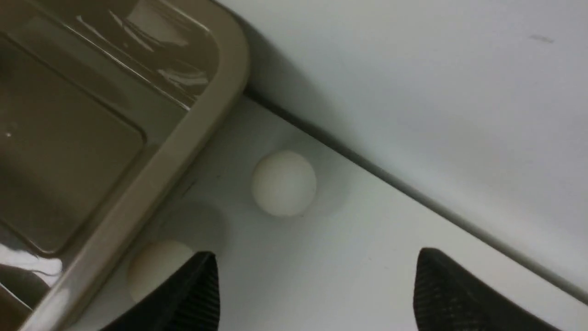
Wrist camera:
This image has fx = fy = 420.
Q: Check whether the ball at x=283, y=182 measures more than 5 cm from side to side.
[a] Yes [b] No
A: [b] No
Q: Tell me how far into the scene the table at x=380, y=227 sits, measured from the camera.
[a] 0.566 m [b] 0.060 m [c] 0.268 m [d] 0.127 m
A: [c] 0.268 m
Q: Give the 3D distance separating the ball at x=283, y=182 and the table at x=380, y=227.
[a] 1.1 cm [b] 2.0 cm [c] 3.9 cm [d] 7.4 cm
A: [d] 7.4 cm
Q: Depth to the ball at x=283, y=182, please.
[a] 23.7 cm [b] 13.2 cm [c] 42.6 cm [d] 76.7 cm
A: [a] 23.7 cm
